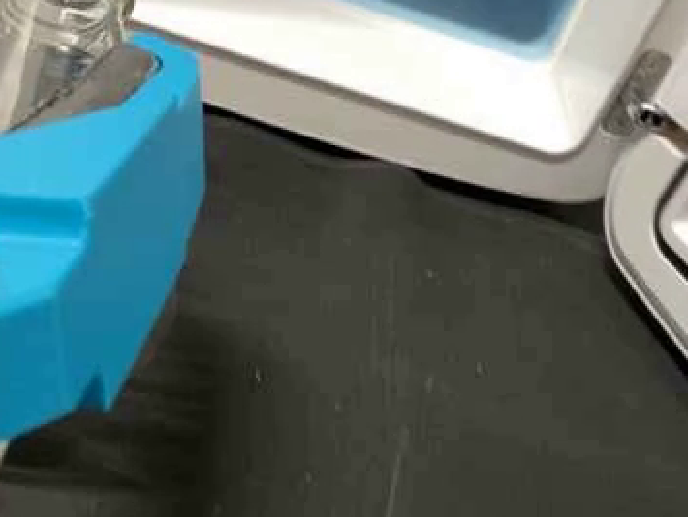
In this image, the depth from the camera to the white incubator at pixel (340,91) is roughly 317 mm.
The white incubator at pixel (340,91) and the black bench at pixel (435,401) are 129 mm apart.
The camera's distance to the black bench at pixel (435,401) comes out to 247 mm.
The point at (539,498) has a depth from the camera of 237 mm.
